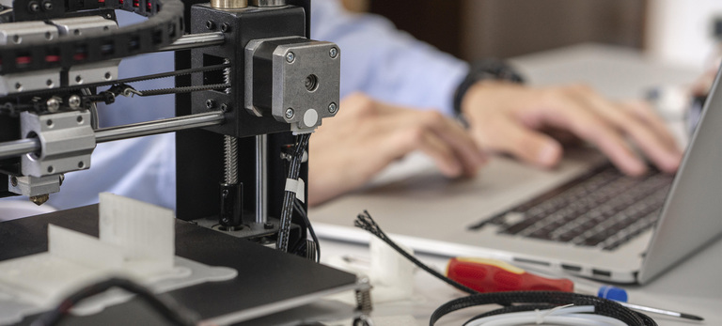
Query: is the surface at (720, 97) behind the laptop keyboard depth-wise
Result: No.
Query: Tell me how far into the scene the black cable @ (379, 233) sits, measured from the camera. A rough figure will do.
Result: 83cm.
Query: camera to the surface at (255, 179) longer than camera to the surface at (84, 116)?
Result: Yes.
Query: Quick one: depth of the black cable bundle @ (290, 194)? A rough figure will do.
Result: 78cm.
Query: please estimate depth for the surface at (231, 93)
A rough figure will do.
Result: 76cm.
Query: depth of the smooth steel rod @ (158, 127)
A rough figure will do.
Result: 73cm.
